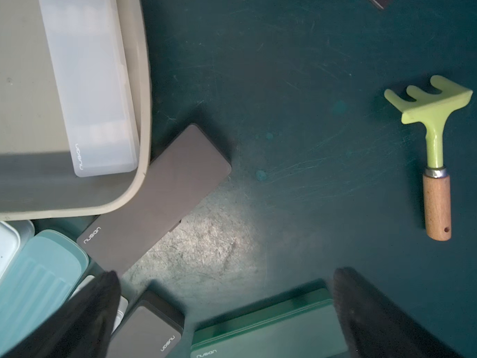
Input: Once the photo is flipped top to bottom, which side of the frame holds the wooden handle, right or left?
Output: right
Input: If you push the wooden handle sideways from its left side, as seen from the camera, does it move away from the gripper or toward the gripper?
Output: away from the gripper
